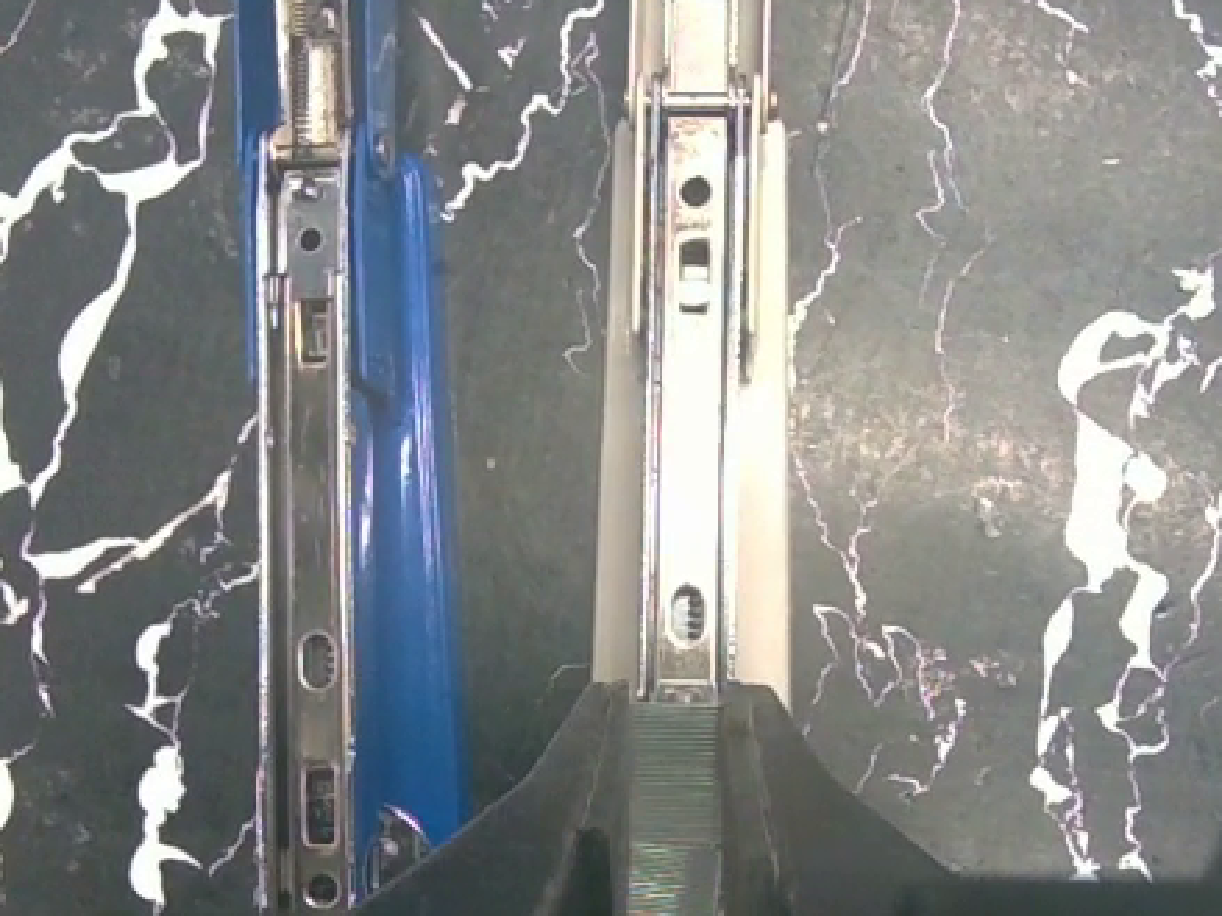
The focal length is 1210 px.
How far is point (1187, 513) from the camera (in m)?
0.22
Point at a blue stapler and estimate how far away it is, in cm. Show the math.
Position in the image: (363, 741)
Edges: (257, 386), (444, 380)
Size in pixels = √((444 − 257)² + (386 − 380)²) = 187 px
Real size ≈ 3.3 cm
Depth = focal length × real size ÷ size in pixels = 1210 × 3.3 ÷ 187 = 21.4 cm
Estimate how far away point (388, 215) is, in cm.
21.4
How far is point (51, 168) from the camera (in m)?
0.23
